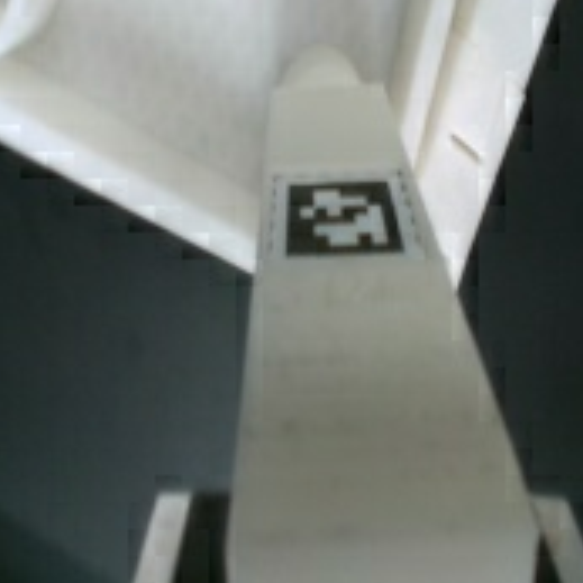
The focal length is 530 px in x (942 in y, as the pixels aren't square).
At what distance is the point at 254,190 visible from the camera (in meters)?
0.183

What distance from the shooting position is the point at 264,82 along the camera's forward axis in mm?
175

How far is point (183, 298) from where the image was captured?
19.4 centimetres

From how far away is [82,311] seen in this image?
194 mm

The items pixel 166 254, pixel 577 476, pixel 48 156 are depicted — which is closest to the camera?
pixel 48 156

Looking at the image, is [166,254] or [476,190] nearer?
[476,190]

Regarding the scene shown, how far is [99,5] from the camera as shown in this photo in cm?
16.9

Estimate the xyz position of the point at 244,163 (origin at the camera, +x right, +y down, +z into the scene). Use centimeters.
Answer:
(-1.6, -2.5, 18.1)

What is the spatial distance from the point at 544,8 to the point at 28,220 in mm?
168

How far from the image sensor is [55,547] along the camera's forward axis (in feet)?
0.708

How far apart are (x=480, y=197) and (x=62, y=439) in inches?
6.18

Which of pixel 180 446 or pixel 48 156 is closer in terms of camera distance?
pixel 48 156

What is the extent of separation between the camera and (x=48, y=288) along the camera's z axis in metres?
0.192

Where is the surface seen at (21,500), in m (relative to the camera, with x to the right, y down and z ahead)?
(-0.102, 0.044, 0.211)

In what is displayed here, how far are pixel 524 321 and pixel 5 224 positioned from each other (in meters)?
0.186

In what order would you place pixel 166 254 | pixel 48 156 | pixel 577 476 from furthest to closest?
pixel 577 476 > pixel 166 254 > pixel 48 156

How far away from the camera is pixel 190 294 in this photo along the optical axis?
0.636 ft

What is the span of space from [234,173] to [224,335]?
1.41 inches

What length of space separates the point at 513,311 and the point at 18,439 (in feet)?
0.612

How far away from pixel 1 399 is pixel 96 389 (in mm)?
33

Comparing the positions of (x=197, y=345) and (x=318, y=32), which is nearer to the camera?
(x=318, y=32)

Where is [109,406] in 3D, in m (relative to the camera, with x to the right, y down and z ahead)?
(-0.067, 0.024, 0.203)

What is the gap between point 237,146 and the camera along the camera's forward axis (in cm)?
18.0
